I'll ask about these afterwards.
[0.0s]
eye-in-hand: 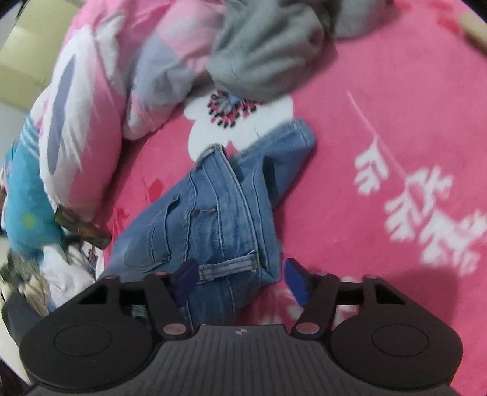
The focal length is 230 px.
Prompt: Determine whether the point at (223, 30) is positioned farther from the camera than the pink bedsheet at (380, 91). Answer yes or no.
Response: Yes.

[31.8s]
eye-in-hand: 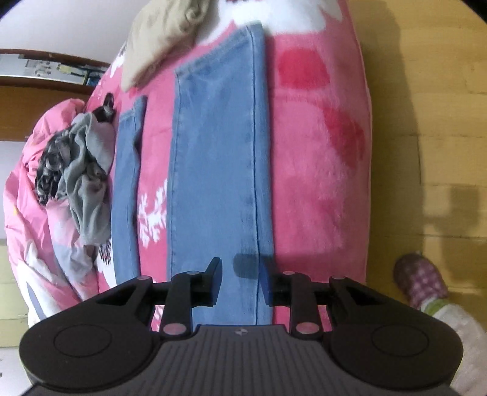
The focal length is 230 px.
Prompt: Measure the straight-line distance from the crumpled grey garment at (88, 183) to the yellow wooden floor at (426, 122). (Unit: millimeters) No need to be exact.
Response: 812

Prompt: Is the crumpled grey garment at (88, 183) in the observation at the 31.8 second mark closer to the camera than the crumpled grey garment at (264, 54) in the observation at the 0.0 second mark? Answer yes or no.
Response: No.

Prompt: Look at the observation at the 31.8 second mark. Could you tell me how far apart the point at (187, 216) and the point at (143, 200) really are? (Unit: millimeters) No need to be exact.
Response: 121

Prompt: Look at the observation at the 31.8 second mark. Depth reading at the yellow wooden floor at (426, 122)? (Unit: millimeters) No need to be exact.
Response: 412

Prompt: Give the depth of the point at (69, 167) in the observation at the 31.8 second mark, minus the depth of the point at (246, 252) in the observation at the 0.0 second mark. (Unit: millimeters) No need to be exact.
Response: 172

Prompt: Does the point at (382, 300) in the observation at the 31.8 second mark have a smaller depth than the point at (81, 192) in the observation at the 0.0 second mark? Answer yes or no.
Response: Yes.

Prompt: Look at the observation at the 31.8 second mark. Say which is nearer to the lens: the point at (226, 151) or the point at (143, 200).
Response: point at (226, 151)

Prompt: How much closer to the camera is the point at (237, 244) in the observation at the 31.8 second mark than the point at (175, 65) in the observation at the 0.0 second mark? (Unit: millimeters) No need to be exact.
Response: 115

